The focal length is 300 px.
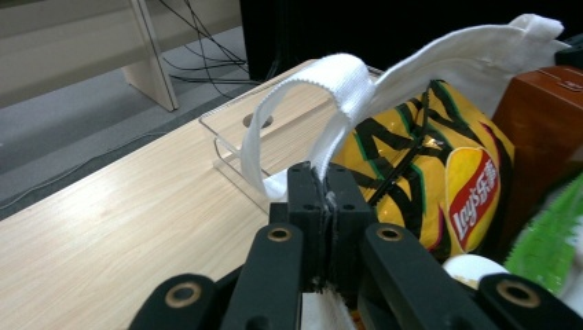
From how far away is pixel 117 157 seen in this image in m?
1.416

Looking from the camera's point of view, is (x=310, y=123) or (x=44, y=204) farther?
(x=310, y=123)

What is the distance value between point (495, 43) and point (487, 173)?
0.327ft

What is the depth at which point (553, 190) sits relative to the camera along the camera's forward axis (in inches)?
7.21

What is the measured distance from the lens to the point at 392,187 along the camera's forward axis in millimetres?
156

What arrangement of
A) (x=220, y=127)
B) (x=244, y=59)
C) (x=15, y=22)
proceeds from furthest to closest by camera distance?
(x=244, y=59) → (x=15, y=22) → (x=220, y=127)

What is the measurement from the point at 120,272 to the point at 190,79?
6.196ft

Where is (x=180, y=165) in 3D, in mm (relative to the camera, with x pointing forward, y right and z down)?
(413, -153, 1)

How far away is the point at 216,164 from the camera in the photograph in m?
0.413

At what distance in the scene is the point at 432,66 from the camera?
20.5 cm

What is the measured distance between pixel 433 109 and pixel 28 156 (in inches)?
72.41

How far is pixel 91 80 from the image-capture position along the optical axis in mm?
2009

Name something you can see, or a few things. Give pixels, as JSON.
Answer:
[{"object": "handle strap", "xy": [303, 88]}]

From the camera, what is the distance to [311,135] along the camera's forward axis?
45.7 cm

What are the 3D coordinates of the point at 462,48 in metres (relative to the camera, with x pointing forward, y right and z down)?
(0.204, 0.118, -0.080)

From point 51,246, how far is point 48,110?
6.135 ft

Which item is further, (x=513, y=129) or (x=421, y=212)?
(x=513, y=129)

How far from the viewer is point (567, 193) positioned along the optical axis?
0.554 feet
